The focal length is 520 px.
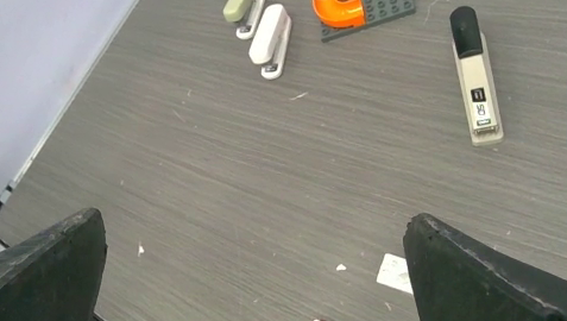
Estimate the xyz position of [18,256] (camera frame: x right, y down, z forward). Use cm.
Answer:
(-5.3, 1.9, 10.1)

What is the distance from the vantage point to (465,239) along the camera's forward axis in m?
0.115

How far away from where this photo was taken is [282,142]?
26.07 inches

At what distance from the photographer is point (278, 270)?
587 millimetres

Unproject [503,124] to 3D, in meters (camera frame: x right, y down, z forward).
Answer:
(0.232, -0.038, 0.551)

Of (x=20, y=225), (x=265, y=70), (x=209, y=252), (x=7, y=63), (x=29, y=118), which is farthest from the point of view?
(x=29, y=118)

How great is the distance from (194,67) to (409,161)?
382mm

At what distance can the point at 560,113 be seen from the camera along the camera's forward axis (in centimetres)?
53.2

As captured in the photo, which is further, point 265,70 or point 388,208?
point 265,70

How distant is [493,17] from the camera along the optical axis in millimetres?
613

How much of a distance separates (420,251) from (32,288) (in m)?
0.093

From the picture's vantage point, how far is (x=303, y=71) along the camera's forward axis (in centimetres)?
69.7

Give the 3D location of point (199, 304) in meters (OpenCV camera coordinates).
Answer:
(-0.101, 0.172, 0.610)

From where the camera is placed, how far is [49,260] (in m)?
0.107

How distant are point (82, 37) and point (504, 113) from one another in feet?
2.516

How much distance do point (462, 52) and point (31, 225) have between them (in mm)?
673

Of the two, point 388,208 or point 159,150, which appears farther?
point 159,150

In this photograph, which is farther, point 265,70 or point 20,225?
point 20,225

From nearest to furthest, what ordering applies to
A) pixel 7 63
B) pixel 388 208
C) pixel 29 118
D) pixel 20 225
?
1. pixel 388 208
2. pixel 20 225
3. pixel 7 63
4. pixel 29 118

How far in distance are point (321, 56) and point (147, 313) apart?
1.320ft

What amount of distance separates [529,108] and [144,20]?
649 millimetres

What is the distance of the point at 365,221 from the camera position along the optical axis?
0.569m

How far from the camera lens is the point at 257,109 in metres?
0.705
